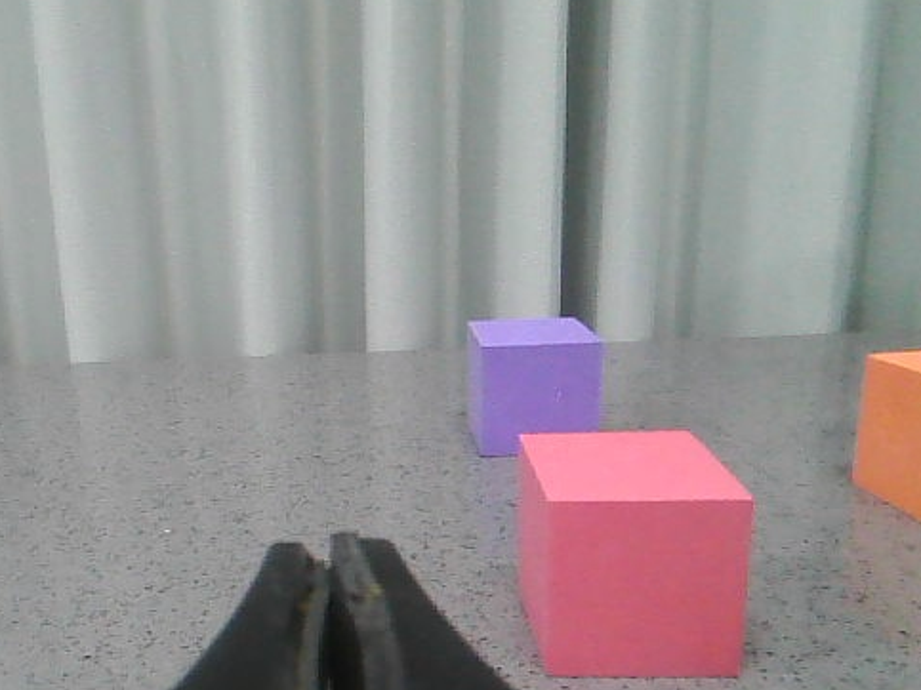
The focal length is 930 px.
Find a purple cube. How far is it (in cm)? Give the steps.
Location: (534, 366)
Edges: (470, 386), (599, 386)
Size in pixels = 599 − 470 = 129 px
True size ≈ 6.5 cm
Depth = focal length × true size / size in pixels = 930 × 6.5 / 129 = 46.9 cm
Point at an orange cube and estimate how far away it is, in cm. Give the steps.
Location: (893, 460)
Edges: (893, 353), (893, 504)
Size in pixels = 504 − 353 = 151 px
True size ≈ 6.5 cm
Depth = focal length × true size / size in pixels = 930 × 6.5 / 151 = 40.0 cm
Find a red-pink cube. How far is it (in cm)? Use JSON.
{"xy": [635, 519], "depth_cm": 27.9}
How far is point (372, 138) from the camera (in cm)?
67.2
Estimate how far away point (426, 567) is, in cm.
37.1
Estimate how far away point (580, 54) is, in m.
0.686
